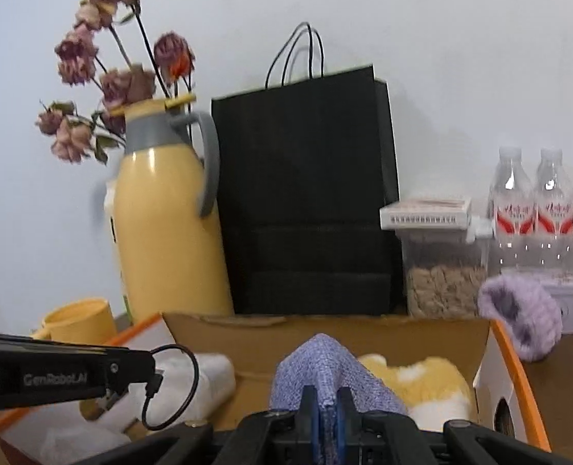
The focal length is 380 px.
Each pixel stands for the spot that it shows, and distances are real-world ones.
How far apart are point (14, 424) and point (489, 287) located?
17.13 inches

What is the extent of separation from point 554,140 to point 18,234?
140.3 centimetres

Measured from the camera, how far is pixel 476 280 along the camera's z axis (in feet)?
1.315

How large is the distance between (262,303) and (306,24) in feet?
1.467

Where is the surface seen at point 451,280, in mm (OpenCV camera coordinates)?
(192, 52, 414)

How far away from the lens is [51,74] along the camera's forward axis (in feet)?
2.804

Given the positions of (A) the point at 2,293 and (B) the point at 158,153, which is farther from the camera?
(A) the point at 2,293

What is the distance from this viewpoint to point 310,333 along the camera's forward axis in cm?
32.6

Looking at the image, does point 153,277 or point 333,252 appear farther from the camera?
point 333,252

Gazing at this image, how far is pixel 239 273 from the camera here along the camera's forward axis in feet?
1.841

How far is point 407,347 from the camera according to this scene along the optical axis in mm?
296

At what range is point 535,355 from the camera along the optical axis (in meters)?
0.304

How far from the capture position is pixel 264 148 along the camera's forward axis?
524mm

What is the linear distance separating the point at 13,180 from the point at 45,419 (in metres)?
1.111

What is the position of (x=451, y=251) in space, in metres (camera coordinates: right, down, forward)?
(0.187, 0.017, 0.410)

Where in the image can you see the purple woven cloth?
(325, 370)

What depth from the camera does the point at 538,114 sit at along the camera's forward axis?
445 millimetres

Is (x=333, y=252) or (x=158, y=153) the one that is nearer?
(x=158, y=153)
